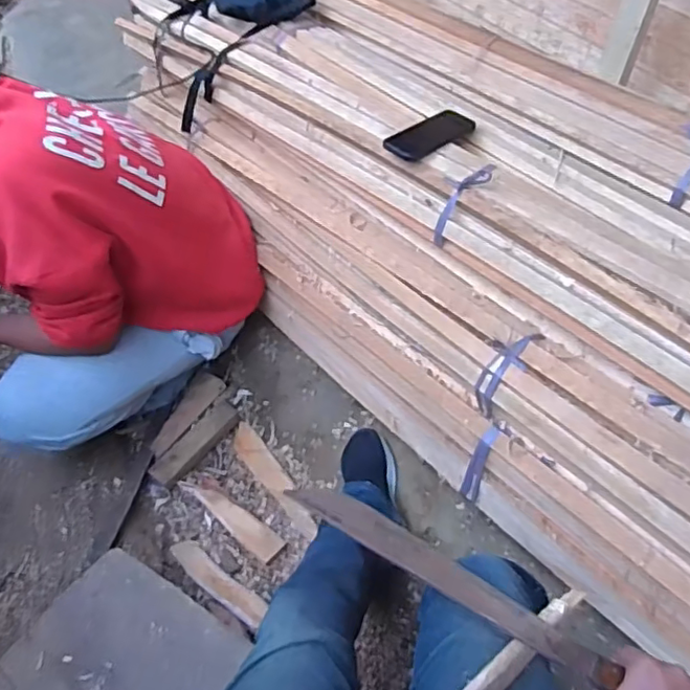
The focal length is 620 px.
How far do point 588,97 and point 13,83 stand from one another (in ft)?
3.260

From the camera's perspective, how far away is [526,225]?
0.953 metres

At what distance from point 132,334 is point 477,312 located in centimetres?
66.0

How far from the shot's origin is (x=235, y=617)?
3.607ft

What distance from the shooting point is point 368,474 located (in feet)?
3.886

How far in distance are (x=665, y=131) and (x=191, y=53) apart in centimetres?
110.2

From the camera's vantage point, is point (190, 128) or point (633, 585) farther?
point (190, 128)

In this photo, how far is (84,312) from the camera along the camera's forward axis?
1.060 metres

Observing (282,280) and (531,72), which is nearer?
(531,72)

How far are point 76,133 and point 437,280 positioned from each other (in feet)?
2.101

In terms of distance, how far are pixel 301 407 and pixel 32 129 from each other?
70.9cm

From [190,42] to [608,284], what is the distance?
3.892 feet

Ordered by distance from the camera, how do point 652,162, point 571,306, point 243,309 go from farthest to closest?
point 243,309
point 652,162
point 571,306

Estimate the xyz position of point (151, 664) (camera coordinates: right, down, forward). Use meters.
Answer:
(-0.298, 0.491, 0.921)

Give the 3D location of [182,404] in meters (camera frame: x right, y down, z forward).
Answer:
(-0.371, 0.139, 1.415)

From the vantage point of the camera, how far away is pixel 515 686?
0.538 m

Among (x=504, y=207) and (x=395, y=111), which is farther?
(x=395, y=111)

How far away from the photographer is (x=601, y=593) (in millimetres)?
867

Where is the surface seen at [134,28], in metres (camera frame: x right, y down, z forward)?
(-0.562, -0.839, 1.727)

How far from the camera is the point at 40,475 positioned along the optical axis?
4.263 feet

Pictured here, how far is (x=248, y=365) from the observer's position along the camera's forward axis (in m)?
1.458

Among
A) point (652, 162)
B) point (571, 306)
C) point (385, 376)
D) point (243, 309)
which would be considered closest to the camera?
point (571, 306)

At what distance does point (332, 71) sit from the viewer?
1375mm
